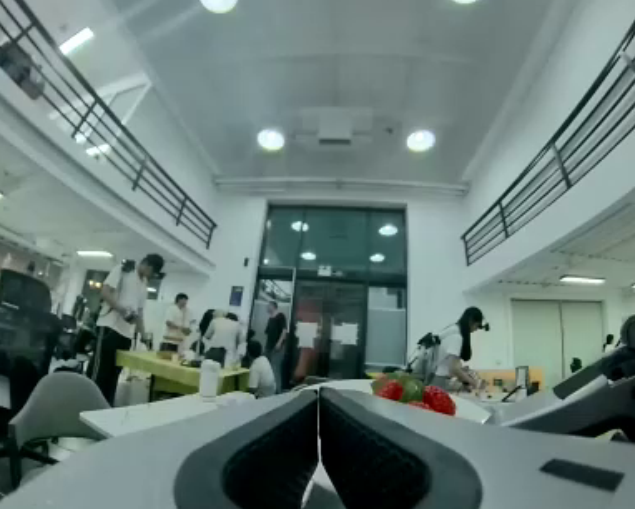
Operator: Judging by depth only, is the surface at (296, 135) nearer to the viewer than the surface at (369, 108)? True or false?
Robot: false
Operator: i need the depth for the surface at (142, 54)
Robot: 3.13 meters
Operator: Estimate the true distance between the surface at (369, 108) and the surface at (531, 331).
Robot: 6.38 meters
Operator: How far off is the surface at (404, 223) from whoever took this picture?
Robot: 6.47 meters
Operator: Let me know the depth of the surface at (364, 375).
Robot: 5.32 meters
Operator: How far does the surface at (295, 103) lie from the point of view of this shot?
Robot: 4.78 meters
